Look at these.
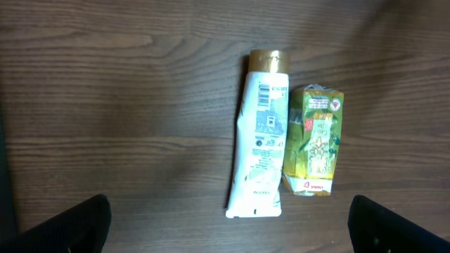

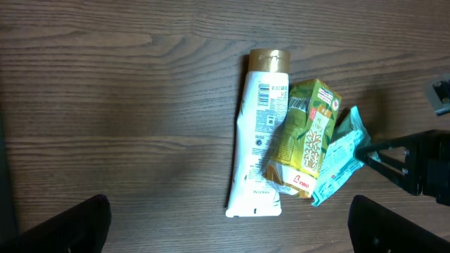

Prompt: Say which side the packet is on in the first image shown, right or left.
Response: Right.

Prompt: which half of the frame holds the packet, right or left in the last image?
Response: Right.

